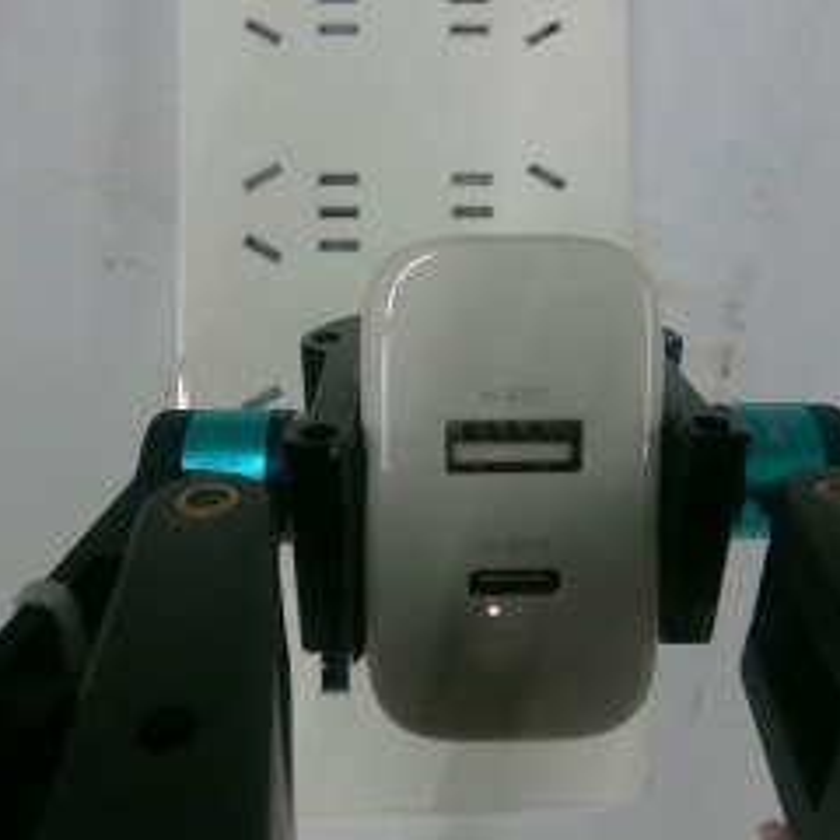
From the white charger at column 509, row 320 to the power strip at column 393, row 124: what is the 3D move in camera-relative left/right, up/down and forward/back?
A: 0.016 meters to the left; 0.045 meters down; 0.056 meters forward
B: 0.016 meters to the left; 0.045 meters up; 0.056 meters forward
B
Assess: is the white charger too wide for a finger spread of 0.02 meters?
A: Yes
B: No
A
